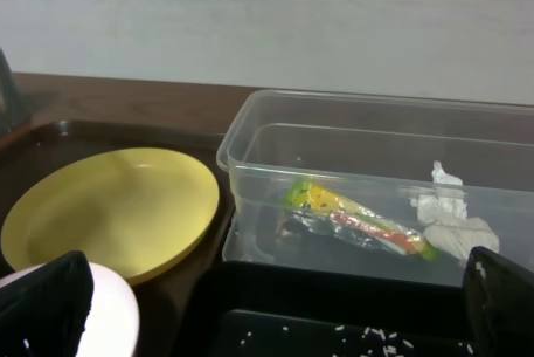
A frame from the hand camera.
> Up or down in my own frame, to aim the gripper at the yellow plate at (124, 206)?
It's down in the gripper's frame.
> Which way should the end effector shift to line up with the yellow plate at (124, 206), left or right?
I'd say left.
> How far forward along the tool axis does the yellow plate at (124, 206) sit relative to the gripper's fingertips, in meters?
About 0.235 meters.
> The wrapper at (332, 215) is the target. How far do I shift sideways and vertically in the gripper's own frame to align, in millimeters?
Move the gripper 45 millimeters to the right and 94 millimeters down.
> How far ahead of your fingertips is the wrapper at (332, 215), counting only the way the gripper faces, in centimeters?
I'd say 16.3 centimeters.
